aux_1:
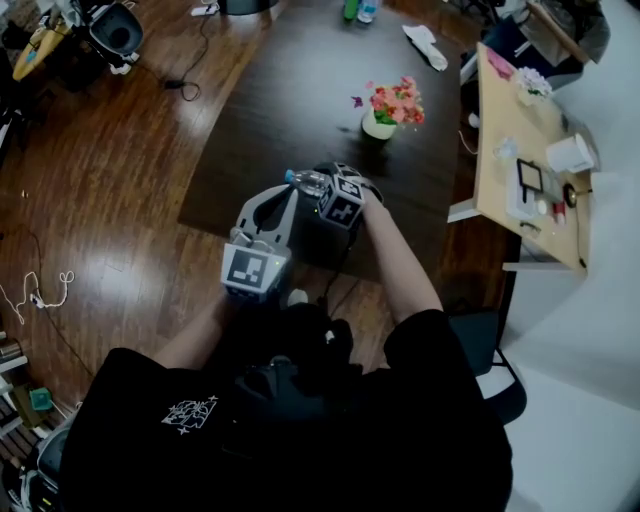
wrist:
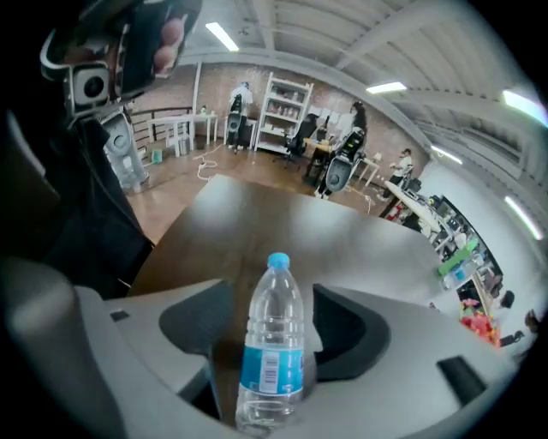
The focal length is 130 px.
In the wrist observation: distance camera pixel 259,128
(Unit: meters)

3.03 m

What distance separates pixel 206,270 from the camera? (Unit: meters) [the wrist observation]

0.21 m

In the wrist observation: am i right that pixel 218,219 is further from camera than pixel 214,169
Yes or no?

No

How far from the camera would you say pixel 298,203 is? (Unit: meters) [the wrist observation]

0.41 m

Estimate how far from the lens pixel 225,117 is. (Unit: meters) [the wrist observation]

3.15 m

